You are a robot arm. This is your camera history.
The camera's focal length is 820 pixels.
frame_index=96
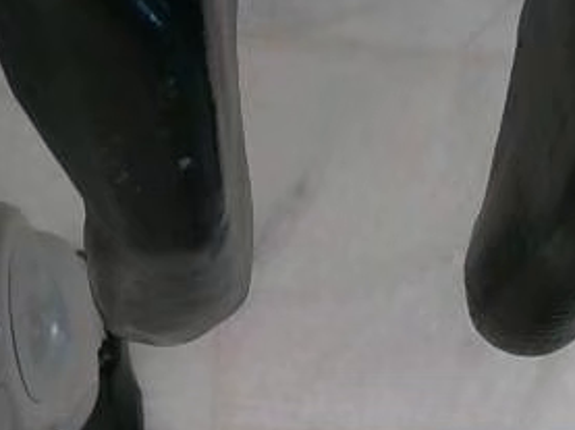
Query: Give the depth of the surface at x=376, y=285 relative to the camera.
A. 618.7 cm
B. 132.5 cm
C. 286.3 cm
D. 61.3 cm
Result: D
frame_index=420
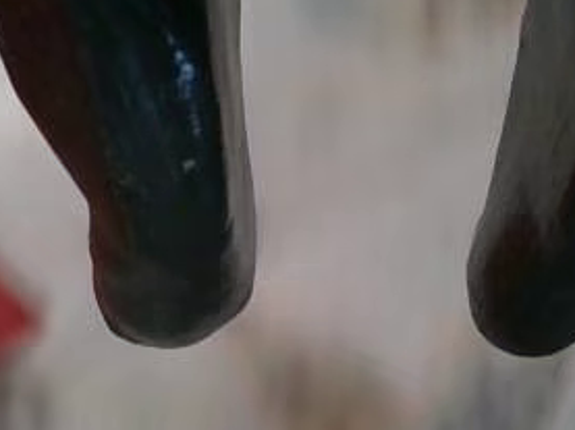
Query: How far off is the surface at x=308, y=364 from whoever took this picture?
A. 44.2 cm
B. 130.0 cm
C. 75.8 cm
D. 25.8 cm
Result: C
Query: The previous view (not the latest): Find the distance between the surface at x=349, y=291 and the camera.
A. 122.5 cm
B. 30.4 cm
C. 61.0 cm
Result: C
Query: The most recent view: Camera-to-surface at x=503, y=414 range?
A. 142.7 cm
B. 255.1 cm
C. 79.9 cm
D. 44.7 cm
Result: C
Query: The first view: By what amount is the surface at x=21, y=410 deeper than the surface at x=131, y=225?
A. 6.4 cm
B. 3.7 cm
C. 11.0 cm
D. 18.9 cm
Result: D
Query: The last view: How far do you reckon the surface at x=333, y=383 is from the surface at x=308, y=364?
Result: 3.2 cm
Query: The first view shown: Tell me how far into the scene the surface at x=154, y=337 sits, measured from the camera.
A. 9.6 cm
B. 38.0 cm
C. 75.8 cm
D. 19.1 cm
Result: A
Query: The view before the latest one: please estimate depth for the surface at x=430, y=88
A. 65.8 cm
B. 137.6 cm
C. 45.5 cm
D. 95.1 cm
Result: A
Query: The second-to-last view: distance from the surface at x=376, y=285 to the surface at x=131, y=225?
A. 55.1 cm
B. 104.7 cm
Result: A
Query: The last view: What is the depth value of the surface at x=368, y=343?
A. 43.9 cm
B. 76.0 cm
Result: B
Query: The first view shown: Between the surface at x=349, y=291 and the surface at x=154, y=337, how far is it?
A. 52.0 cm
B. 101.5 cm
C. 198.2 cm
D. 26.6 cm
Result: A
